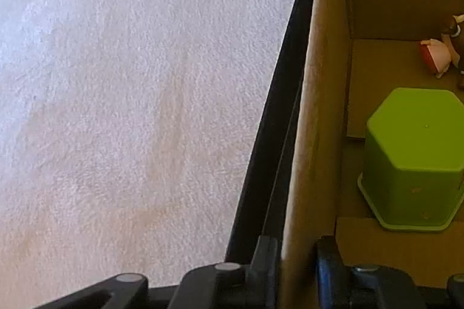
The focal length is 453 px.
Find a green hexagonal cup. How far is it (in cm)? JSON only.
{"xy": [417, 168], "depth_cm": 15.8}
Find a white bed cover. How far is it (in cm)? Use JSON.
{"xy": [92, 36], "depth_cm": 30.1}
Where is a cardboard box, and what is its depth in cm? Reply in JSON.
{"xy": [317, 72], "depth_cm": 14.5}
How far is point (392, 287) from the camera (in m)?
0.09
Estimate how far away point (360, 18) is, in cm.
22.6
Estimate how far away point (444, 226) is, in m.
0.18
